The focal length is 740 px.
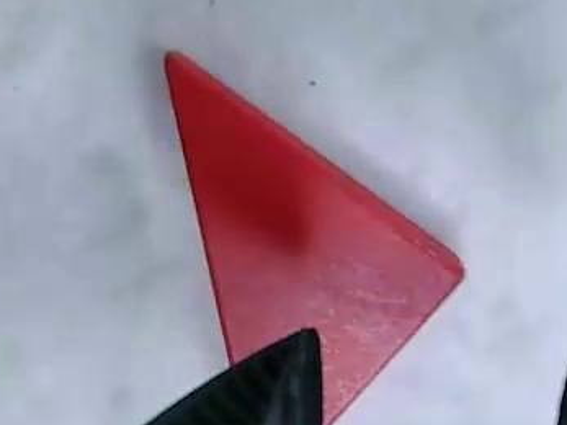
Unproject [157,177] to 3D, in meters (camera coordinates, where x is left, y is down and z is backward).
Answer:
(0.026, -0.007, -0.154)

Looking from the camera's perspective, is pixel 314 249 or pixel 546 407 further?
pixel 546 407

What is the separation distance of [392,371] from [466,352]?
18 mm

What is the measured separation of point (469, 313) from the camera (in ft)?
0.554

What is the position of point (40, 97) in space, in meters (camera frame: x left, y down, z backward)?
(0.047, -0.022, -0.147)

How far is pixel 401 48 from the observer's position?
0.478ft

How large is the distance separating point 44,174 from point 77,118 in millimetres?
14

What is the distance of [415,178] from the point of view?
0.156 metres

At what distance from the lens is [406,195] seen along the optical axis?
0.157 metres

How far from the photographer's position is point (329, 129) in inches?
5.96

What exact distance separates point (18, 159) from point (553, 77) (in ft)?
0.357

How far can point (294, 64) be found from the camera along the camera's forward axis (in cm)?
14.6

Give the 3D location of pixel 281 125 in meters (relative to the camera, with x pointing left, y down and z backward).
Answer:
(0.000, -0.018, -0.151)

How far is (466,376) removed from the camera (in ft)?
0.576

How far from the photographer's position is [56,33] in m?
0.143

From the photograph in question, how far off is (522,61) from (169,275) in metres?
0.087

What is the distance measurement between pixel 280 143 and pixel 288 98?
1.4 cm

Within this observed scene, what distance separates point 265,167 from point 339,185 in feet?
0.047

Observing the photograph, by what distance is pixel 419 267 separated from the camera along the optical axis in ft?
0.487

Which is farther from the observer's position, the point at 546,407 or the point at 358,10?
the point at 546,407
